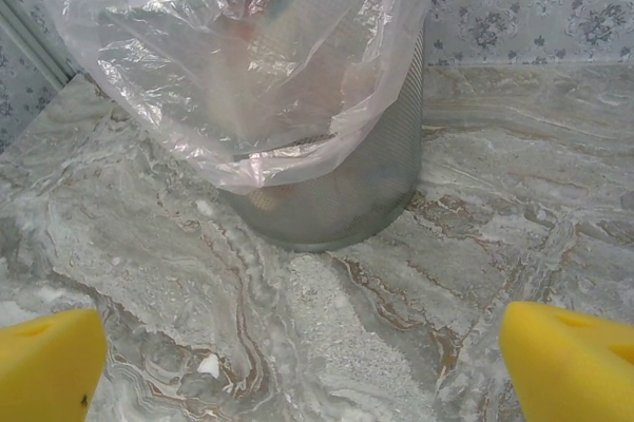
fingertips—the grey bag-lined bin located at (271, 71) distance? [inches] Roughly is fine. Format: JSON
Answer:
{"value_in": 6}
